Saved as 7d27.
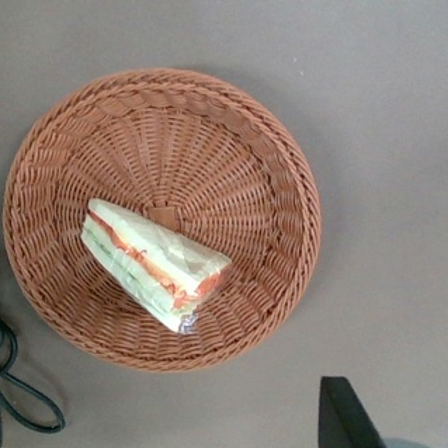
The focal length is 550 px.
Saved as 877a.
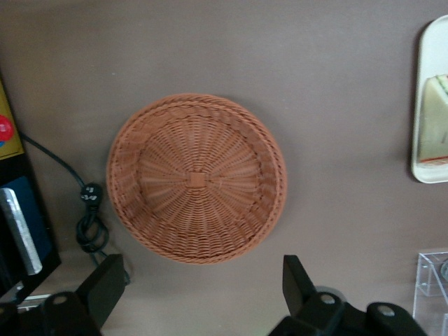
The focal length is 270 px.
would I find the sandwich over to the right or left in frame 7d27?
left
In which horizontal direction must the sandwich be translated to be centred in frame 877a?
left
